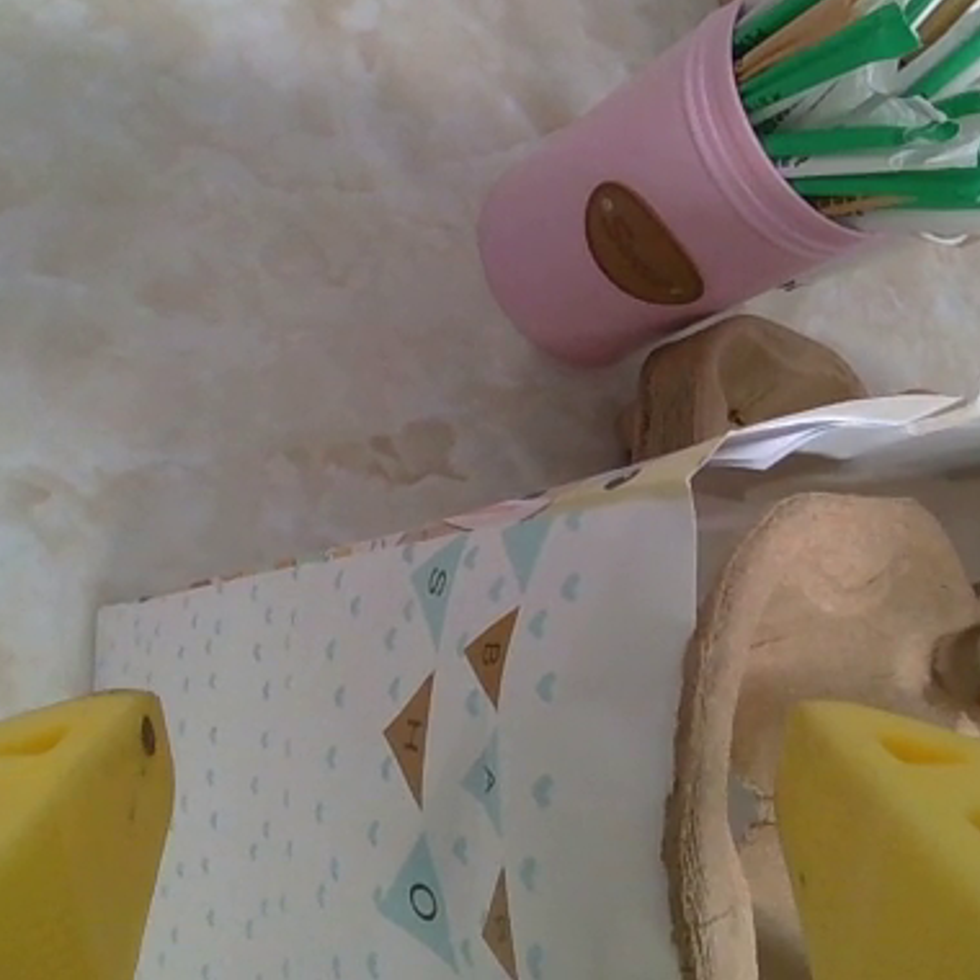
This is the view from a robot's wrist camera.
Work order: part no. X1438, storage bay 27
### Identify whether the pink utensil cup at (640, 223) is left or right of the gripper in the image.
Right

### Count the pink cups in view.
One.

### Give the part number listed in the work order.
The part number is X1438.

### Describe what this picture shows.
Between and beyond two open yellow gripper jaws, a marbled surface holds a pink cup full of green and white paper-wrapped sticks, a brown molded cardboard piece, and a pale paper item printed with small hearts and lettered pennants.

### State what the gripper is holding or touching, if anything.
The gripper doesn't appear to be holding anything, as its yellow jaws are open.

### how far forward along the gripper's pointing direction is the pink utensil cup at (640, 223) relative to the finger tips
11.8 inches

